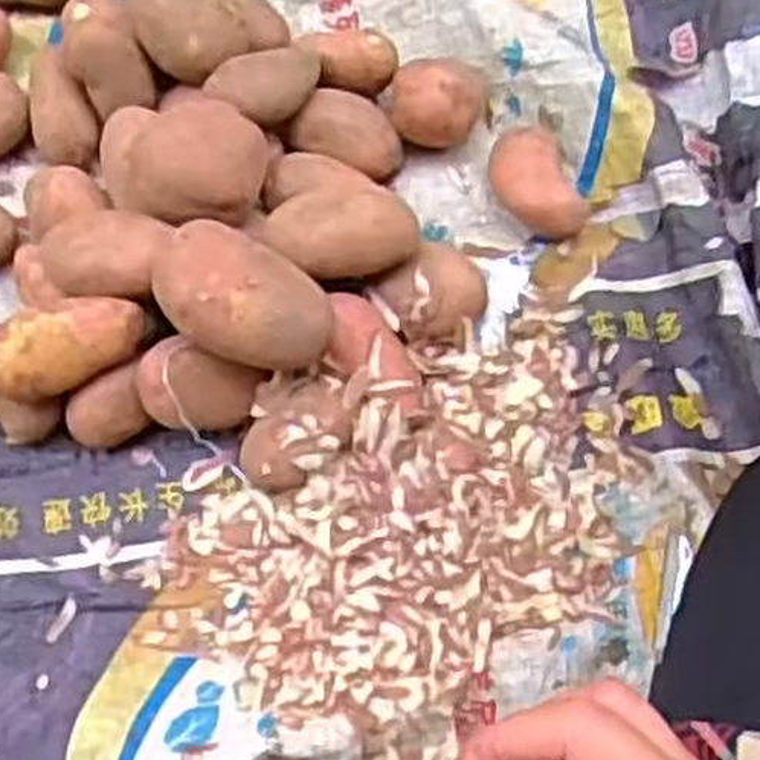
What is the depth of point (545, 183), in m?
0.898
